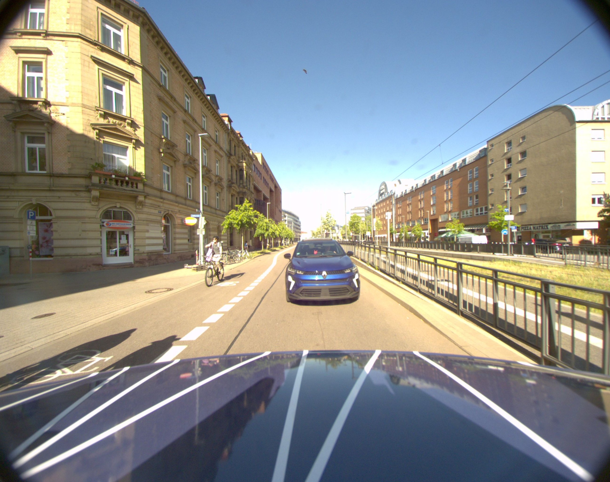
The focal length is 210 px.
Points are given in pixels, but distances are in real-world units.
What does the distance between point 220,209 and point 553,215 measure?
44.1m

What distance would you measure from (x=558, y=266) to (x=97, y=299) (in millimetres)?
18999

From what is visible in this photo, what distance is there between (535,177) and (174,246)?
47.5 metres

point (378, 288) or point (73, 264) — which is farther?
point (73, 264)

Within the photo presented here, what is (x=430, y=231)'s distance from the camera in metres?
61.1

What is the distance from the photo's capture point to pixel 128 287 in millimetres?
8504

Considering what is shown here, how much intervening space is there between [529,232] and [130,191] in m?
50.2

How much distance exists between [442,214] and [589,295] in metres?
56.8

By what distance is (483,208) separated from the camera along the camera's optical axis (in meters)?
46.0

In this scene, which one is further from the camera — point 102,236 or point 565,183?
point 565,183

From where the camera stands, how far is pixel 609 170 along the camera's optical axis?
26.7 metres

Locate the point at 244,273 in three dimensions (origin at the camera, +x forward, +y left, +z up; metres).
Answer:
(12.05, 3.48, -1.66)

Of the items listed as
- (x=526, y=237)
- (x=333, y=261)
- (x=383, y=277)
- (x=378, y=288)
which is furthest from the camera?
(x=526, y=237)

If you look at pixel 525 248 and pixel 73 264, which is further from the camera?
pixel 525 248

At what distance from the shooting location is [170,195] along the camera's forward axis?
16.1 meters

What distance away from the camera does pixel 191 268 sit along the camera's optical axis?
12833mm

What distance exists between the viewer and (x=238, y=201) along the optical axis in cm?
3114

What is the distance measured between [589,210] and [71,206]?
50.6 m

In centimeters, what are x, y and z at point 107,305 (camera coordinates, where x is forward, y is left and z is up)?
(594, 550, -172)

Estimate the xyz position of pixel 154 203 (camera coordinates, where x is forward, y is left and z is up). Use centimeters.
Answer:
(1440, 1022, 265)

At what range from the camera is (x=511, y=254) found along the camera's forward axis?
570 inches

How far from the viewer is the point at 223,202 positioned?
25.9 meters

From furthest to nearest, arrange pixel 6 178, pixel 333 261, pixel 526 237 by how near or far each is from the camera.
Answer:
pixel 526 237
pixel 6 178
pixel 333 261
